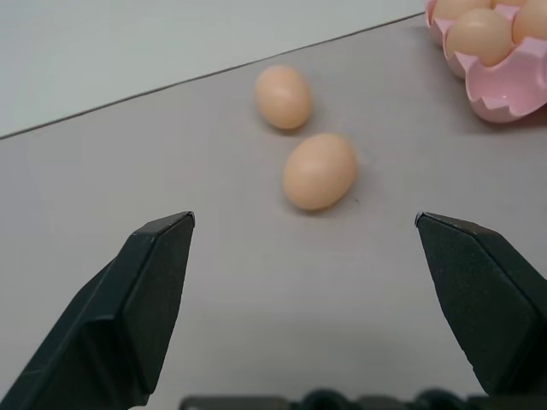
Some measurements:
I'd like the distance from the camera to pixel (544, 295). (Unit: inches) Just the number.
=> 2.4
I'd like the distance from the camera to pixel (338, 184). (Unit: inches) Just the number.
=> 7.5
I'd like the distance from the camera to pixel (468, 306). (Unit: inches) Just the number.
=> 3.1
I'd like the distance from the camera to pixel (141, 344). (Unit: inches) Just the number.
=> 2.6
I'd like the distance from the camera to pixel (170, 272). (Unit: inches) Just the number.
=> 3.2
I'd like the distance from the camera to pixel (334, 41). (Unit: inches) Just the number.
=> 12.2
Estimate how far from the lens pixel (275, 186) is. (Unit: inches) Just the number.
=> 8.6
